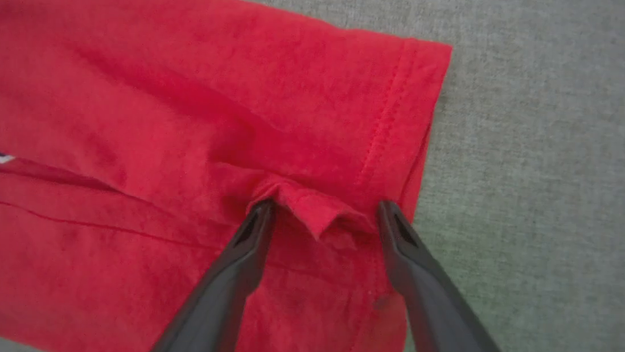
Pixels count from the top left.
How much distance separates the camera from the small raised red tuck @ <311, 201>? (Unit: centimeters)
Around 9.5 cm.
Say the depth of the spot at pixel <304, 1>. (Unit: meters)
It's about 0.117 m away.
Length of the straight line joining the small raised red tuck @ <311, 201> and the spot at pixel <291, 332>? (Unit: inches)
They're about 1.9 in apart.
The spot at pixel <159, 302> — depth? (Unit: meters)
0.105 m, roughly.
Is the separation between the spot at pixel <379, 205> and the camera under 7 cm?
No
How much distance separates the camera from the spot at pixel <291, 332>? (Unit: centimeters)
It's about 10.0 cm away.
